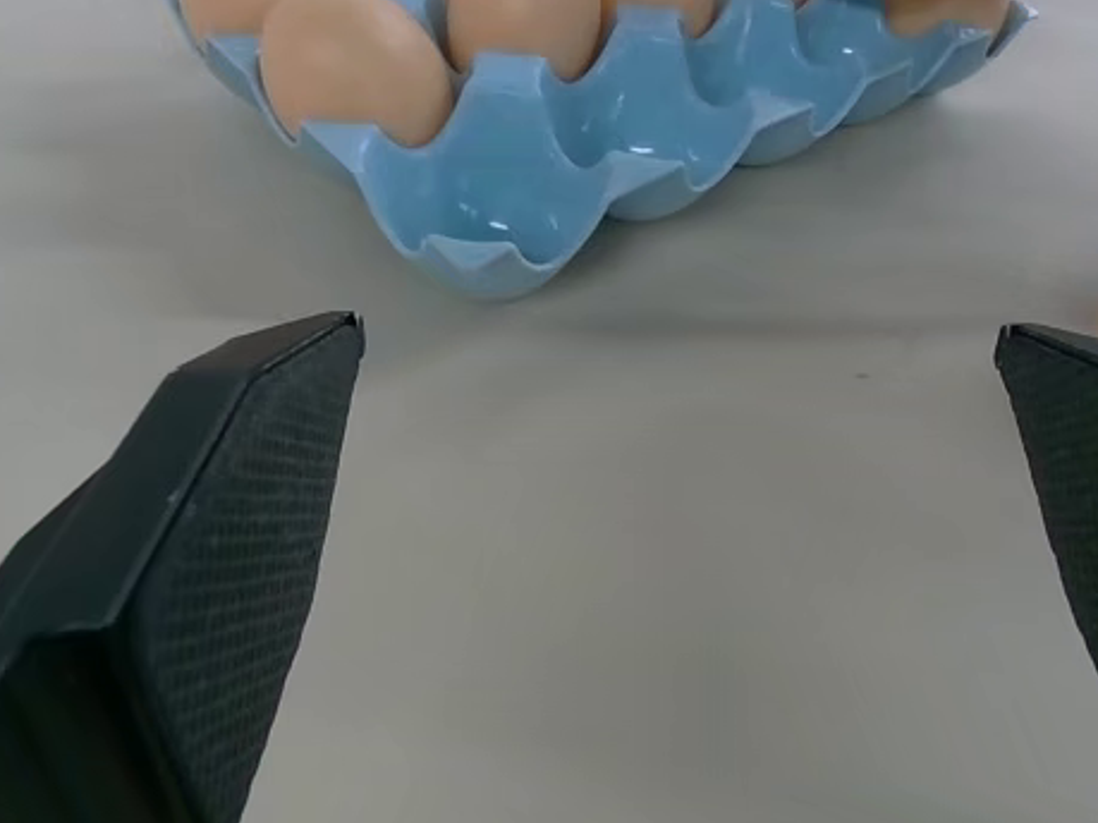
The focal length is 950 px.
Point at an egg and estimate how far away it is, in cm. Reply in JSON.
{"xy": [348, 58], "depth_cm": 19.7}
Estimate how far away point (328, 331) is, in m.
0.09
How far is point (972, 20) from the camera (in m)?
0.27
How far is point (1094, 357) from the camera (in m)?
0.09
